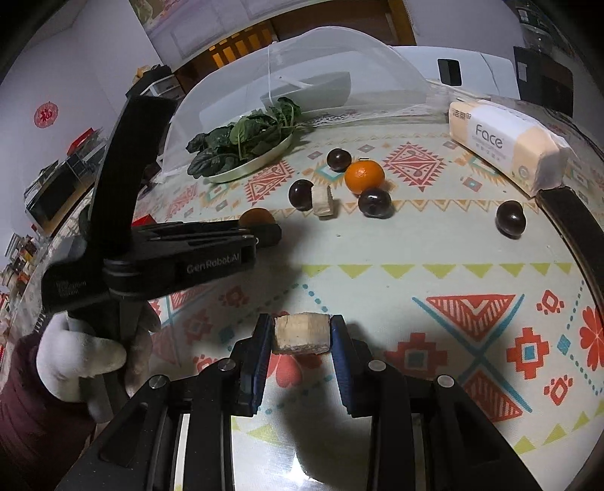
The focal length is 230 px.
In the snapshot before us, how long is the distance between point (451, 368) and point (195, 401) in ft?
0.41

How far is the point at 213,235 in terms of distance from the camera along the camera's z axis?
131 millimetres

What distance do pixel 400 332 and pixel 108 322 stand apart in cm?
16.1

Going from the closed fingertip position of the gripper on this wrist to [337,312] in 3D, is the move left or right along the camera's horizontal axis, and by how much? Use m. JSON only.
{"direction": "right", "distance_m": 0.024}

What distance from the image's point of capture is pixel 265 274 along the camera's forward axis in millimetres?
191

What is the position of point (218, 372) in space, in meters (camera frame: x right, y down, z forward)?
(-0.030, 0.041, 0.075)

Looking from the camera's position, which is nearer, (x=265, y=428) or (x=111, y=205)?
(x=111, y=205)

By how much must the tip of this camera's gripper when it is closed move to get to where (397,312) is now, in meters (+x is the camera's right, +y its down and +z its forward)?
(0.060, -0.004, 0.003)

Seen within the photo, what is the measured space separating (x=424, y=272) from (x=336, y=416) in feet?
0.35

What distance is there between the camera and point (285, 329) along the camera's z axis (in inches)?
4.36

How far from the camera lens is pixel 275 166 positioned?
1.038 feet

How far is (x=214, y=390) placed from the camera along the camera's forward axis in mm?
65

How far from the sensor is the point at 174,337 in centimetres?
18.0

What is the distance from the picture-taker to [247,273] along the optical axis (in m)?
0.20

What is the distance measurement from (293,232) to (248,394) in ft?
0.52

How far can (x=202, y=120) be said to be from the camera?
0.48 meters

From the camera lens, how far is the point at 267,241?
7.47 inches

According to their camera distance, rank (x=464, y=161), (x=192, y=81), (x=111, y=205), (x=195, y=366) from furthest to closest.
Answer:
(x=192, y=81) > (x=464, y=161) > (x=195, y=366) > (x=111, y=205)

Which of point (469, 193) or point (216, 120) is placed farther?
point (216, 120)

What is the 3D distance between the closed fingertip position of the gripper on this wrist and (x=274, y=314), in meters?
0.04

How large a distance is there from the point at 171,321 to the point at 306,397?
0.490 ft

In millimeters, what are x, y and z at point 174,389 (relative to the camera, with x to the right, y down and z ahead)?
(-45, 47, 67)

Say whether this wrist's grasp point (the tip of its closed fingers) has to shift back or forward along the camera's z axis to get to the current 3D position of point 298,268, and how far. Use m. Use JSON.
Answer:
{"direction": "forward", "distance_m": 0.053}

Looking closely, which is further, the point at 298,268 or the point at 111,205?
the point at 298,268

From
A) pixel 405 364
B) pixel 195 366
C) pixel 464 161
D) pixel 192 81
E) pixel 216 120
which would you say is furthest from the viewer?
pixel 192 81

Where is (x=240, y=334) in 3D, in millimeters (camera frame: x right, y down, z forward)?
(-43, 55, 161)

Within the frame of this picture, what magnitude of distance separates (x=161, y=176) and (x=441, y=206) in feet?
2.11
